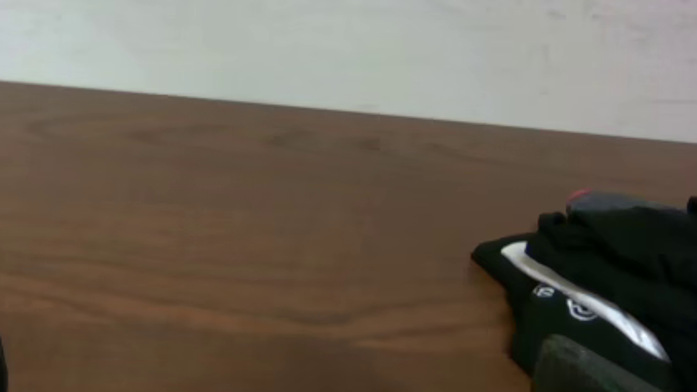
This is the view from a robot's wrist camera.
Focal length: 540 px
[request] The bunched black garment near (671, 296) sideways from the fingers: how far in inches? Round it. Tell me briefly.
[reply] Maybe 8 inches to the right.
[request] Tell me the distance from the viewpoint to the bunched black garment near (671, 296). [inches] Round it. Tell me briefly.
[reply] 11 inches from the camera.
